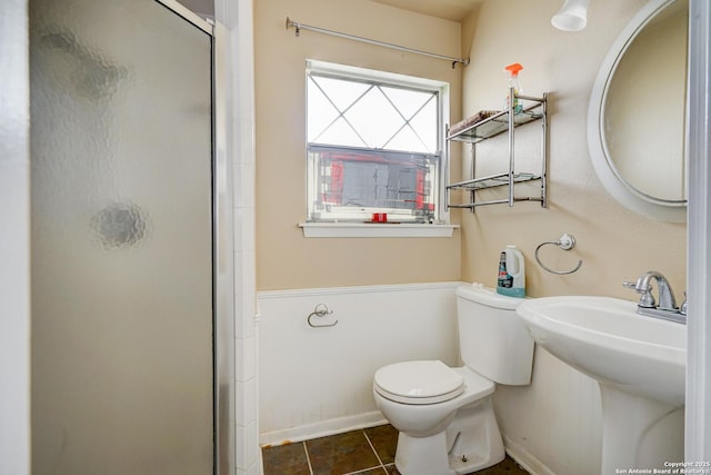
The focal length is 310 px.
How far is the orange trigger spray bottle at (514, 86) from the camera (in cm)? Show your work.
Opposite edges: (515, 62), (515, 113)
Actual size ≈ 22.1 cm
Size in pixels = 113 - 62 = 51 px
Depth = focal length · actual size / size in pixels = 310 · 22.1 / 51 = 134.3 cm
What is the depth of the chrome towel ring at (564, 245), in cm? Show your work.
Opposite edges: (534, 258), (575, 242)
Actual size ≈ 17.7 cm
Size in pixels = √((575 - 534)² + (258 - 242)²) = 44 px
Depth = focal length · actual size / size in pixels = 310 · 17.7 / 44 = 124.7 cm
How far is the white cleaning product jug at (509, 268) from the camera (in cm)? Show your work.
Opposite edges: (511, 245), (511, 297)
Actual size ≈ 23.9 cm
Size in pixels = 297 - 245 = 52 px
Depth = focal length · actual size / size in pixels = 310 · 23.9 / 52 = 142.5 cm
